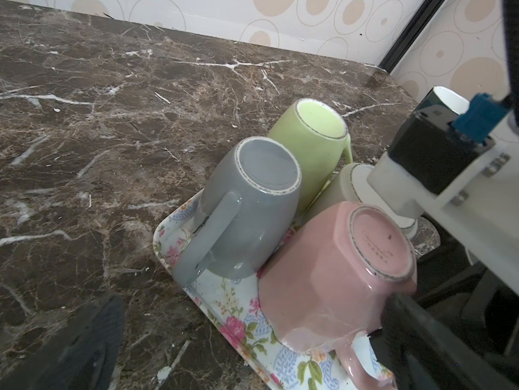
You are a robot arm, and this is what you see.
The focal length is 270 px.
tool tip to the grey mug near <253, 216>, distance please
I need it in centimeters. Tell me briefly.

Distance is 8.8 centimeters.

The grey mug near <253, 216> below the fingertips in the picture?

No.

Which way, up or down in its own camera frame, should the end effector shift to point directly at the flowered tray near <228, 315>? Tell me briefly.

Down, toward the flowered tray near <228, 315>.

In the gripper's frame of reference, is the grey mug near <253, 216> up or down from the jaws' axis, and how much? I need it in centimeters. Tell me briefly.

The gripper should go 2.6 centimeters down.

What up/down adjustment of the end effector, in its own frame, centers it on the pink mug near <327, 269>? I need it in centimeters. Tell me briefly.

The gripper should go 4.3 centimeters down.

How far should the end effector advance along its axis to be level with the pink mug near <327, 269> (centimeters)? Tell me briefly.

Close to 5.6 centimeters.

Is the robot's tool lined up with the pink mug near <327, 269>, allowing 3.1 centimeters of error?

no

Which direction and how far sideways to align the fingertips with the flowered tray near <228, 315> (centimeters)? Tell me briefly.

Probably 1.7 centimeters to the left.

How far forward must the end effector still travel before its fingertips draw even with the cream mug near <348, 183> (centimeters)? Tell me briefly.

Estimated 14.5 centimeters.

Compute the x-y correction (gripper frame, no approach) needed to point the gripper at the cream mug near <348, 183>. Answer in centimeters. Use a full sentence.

Move the gripper 9.1 centimeters to the right and 4.1 centimeters down.

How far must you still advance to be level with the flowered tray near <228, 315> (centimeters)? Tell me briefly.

7.9 centimeters or so.

